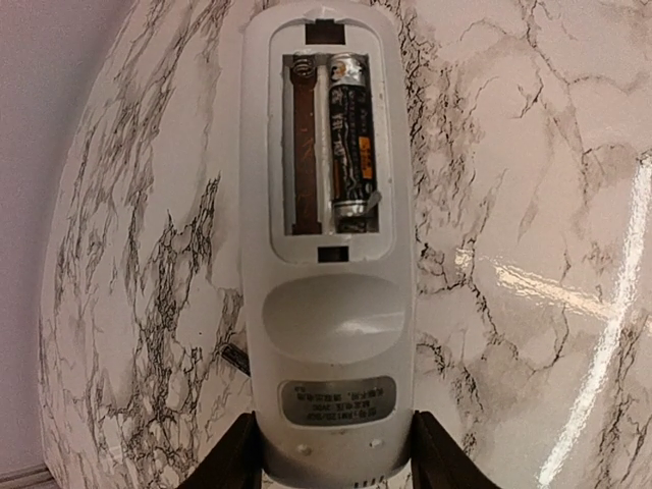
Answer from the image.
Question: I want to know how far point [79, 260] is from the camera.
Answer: Depth: 31.5 centimetres.

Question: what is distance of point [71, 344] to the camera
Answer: Maybe 31.6 centimetres.

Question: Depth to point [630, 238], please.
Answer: The depth is 12.3 centimetres.

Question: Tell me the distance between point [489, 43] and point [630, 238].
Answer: I'd say 13.0 centimetres.

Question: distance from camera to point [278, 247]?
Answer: Somewhere near 7.7 centimetres.

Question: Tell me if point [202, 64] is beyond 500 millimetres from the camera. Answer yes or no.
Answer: No.

